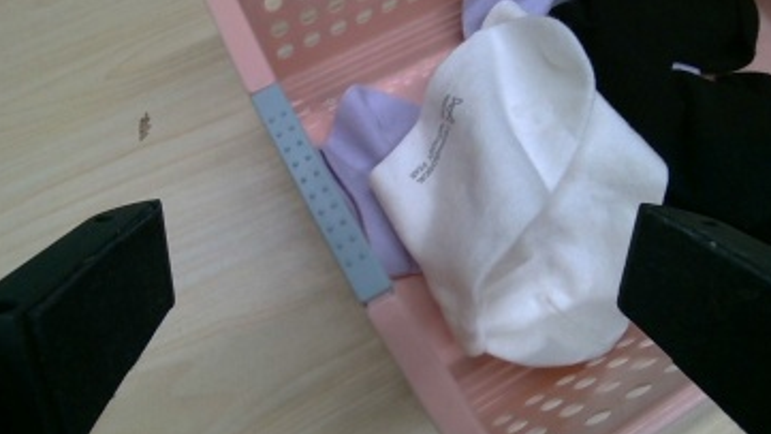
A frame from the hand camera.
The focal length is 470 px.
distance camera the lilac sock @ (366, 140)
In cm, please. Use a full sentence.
Looking through the camera, the lilac sock @ (366, 140) is about 22.6 cm away.
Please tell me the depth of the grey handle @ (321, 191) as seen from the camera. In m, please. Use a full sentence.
Relative to the camera, the grey handle @ (321, 191) sits at a depth of 0.142 m.
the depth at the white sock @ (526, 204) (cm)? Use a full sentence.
The white sock @ (526, 204) has a depth from the camera of 17.1 cm.
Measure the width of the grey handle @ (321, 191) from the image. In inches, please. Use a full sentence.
Side to side, the width of the grey handle @ (321, 191) is about 0.4 in.
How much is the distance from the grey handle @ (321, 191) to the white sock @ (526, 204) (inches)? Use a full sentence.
A string stretched from the grey handle @ (321, 191) to the white sock @ (526, 204) would measure 3.1 in.
